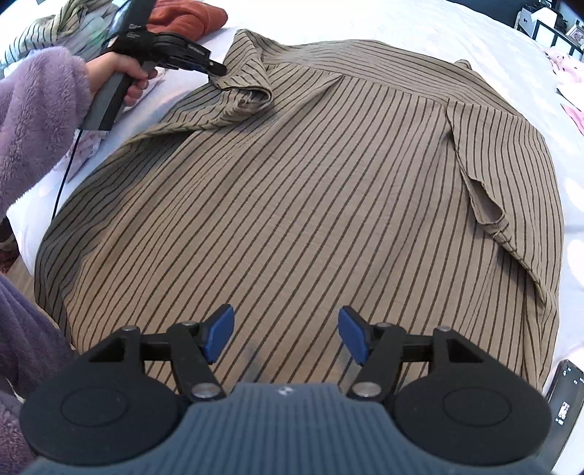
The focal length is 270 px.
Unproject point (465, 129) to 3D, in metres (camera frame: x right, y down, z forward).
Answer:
(0.220, -0.141, 0.264)

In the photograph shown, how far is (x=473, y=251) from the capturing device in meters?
0.209

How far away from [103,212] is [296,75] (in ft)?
1.113

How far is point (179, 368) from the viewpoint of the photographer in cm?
6.4

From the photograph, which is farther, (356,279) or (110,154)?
(110,154)

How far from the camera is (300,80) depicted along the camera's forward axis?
1.173 feet

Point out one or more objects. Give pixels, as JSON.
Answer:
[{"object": "phone", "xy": [565, 402]}, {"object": "purple fleece sleeve", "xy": [33, 121]}]

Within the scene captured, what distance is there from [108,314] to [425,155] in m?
0.374

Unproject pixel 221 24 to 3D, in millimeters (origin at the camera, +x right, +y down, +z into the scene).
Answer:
(-169, -553, 508)

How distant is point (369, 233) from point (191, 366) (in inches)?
7.85

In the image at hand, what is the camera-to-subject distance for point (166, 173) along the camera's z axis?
288 mm

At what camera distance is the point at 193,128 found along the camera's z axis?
314mm

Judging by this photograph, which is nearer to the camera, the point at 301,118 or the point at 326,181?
the point at 326,181

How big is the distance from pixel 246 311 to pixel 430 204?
0.198 m

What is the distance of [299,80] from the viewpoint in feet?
1.177

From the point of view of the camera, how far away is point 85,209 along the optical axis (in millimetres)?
284

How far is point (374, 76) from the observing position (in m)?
0.342
